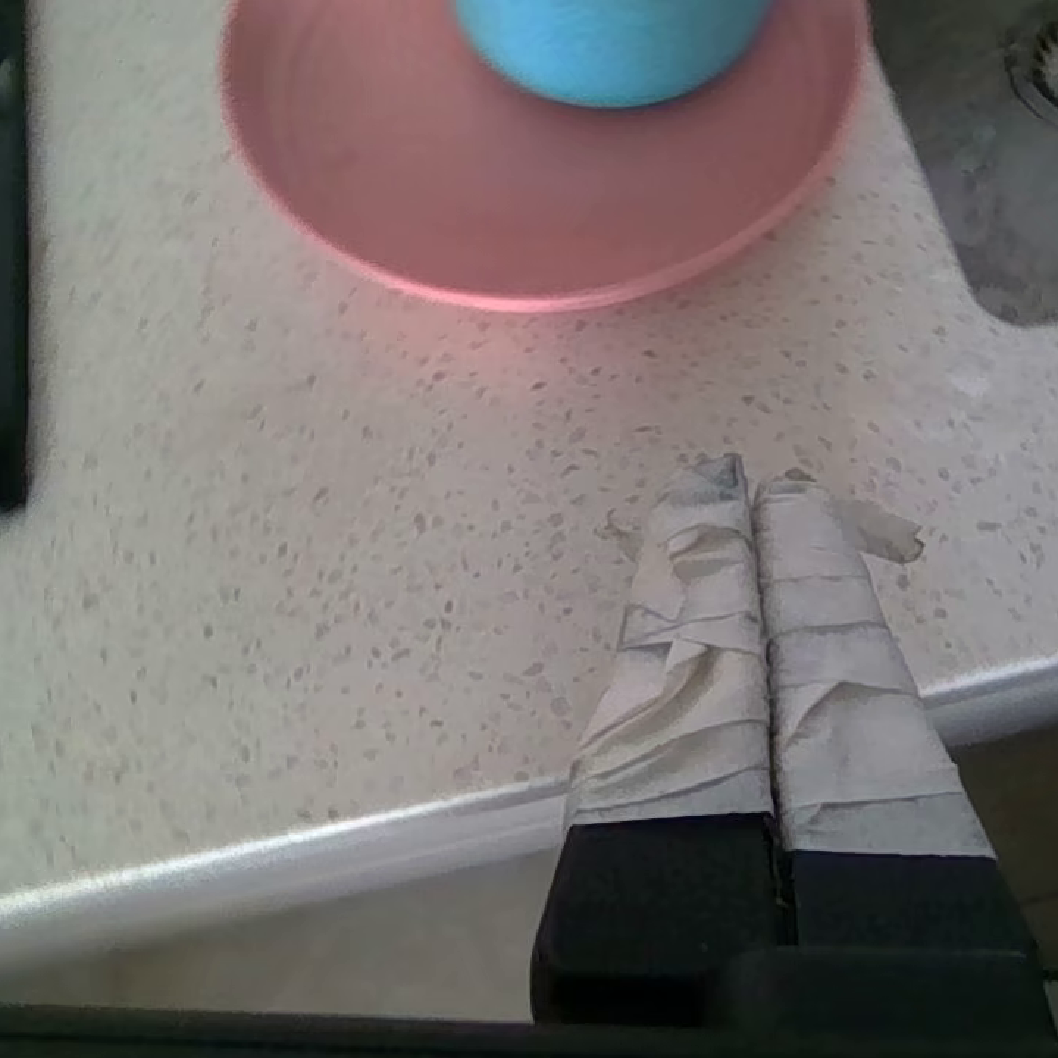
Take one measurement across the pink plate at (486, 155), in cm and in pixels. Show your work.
True size ~ 16.5 cm
Edges: (244, 155), (833, 155)
Size in the image = 833 - 244 = 589 px
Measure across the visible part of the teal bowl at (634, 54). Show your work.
True size ~ 8.1 cm
Edges: (478, 54), (742, 54)
Size in the image = 742 - 478 = 264 px
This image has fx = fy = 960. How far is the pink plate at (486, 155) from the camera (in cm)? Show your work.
Distance from the camera = focal length * true size / size in the image = 960 * 16.5 / 589 = 26.9 cm
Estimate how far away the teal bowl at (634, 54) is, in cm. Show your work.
Distance from the camera = focal length * true size / size in the image = 960 * 8.1 / 264 = 29.5 cm
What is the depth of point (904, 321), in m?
0.286
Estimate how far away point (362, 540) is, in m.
0.265
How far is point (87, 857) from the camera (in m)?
0.240
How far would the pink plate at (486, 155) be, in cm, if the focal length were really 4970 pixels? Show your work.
Distance from the camera = focal length * true size / size in the image = 4970 * 16.5 / 589 = 139.2 cm
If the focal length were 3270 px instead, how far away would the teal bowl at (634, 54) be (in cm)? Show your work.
Distance from the camera = focal length * true size / size in the image = 3270 * 8.1 / 264 = 100.3 cm
